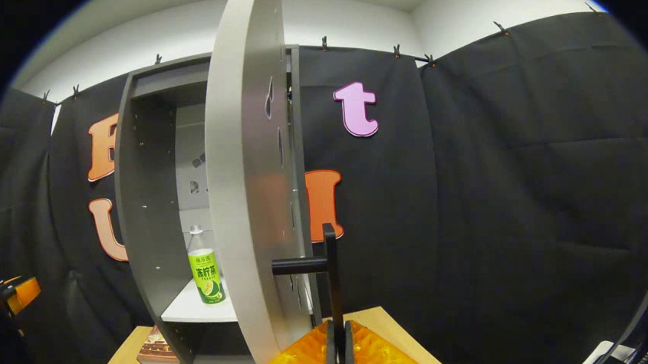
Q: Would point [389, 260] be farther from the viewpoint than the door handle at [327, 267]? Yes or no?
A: yes
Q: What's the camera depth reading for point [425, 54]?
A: 47.4 inches
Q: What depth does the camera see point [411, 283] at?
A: 40.9 inches
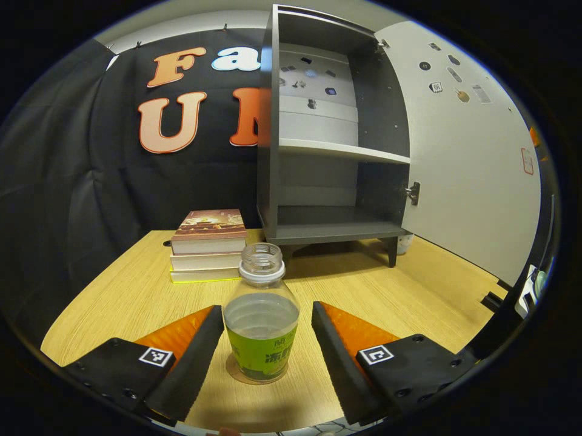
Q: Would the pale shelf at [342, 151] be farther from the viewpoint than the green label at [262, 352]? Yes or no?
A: yes
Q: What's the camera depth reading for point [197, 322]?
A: 4.1 inches
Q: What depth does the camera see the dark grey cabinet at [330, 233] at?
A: 16.0 inches
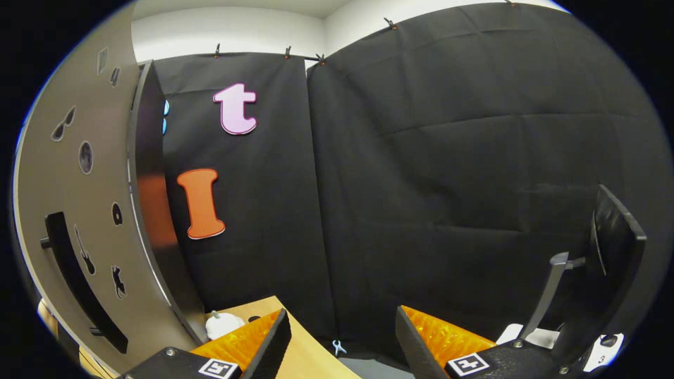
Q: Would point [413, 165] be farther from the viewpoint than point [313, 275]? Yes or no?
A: no
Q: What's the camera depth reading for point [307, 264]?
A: 43.4 inches
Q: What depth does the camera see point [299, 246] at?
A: 42.8 inches
